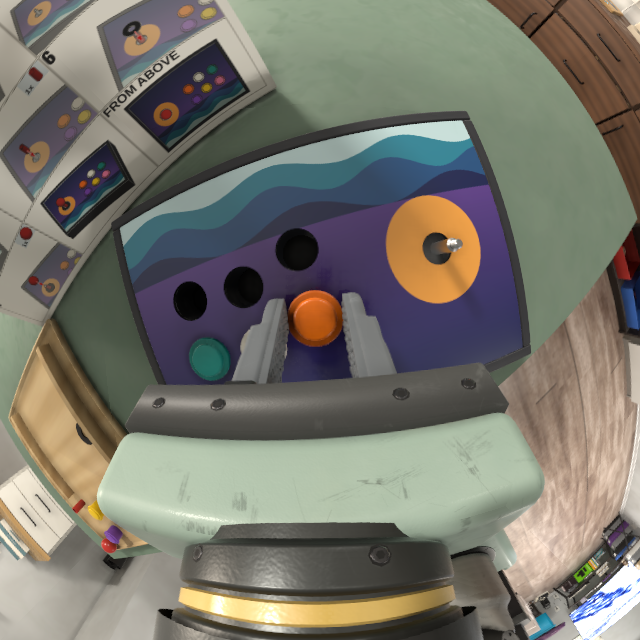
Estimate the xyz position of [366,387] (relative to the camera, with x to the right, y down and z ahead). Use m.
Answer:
(0.013, 0.019, 0.073)

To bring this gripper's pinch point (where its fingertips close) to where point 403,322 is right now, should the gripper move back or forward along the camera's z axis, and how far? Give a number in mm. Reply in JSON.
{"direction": "forward", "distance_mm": 26}

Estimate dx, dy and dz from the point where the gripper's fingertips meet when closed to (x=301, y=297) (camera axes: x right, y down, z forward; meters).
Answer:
(-0.008, -0.007, -0.004)

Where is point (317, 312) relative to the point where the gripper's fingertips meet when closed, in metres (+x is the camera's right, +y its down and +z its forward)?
(0.002, 0.001, -0.007)

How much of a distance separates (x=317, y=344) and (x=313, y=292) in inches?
1.22

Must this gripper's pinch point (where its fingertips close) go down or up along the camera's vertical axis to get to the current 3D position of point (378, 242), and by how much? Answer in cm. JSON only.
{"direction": "up", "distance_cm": 4.8}

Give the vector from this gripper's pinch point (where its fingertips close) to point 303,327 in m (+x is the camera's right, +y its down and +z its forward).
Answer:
(-0.006, 0.010, -0.005)

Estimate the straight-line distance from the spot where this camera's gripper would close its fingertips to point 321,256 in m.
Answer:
0.043

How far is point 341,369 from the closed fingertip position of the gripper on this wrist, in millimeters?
56

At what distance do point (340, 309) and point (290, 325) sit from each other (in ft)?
0.102

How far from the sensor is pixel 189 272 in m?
0.186

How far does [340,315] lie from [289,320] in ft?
0.099

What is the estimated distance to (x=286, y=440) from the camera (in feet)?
0.202

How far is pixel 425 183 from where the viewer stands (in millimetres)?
174

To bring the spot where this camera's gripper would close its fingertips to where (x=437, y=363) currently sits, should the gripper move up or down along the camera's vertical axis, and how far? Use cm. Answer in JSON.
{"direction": "down", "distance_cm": 3.9}

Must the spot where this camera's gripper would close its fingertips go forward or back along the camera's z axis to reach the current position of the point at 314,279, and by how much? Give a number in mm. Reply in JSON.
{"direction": "forward", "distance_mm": 22}

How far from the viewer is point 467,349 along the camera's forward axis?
0.193 meters

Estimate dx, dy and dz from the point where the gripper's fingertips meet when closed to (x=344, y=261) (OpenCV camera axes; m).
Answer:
(0.020, -0.034, 0.020)

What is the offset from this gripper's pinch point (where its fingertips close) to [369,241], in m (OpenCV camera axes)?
(0.037, -0.048, 0.018)

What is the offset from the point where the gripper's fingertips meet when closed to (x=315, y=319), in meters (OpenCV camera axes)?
(0.001, 0.005, -0.006)
